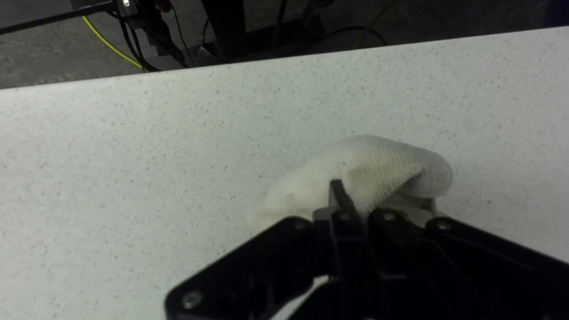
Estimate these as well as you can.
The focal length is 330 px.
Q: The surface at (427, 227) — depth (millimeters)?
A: 121 mm.
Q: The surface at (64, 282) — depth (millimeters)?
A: 313 mm.
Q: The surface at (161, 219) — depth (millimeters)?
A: 315 mm.
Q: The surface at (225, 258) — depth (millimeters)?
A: 103 mm.
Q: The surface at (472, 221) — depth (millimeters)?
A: 347 mm.
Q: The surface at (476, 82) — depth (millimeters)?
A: 329 mm.
